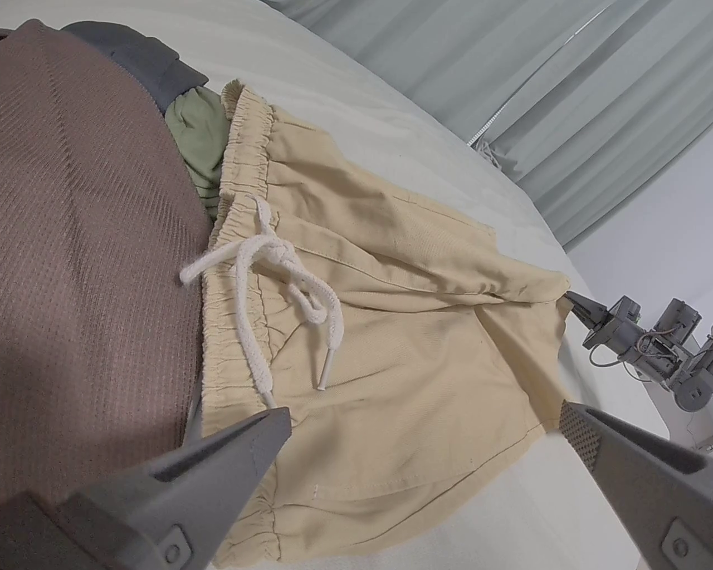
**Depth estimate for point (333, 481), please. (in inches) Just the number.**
5.5

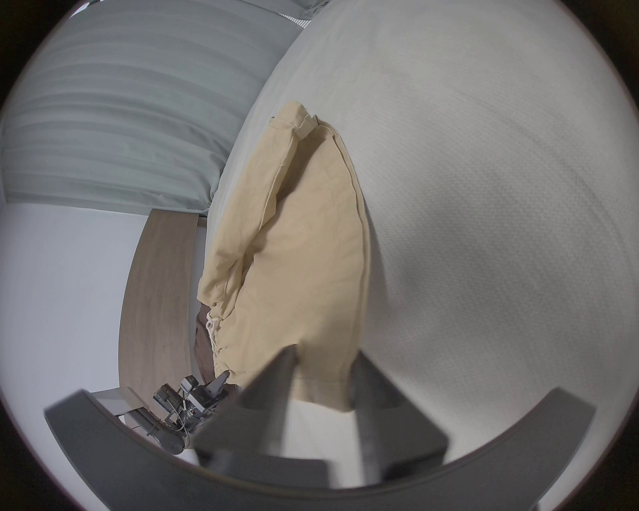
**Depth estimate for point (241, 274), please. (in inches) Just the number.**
10.3

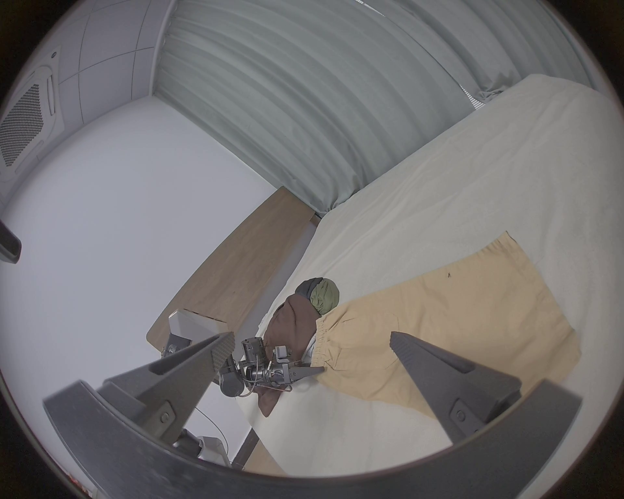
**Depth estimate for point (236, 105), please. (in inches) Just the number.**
40.4

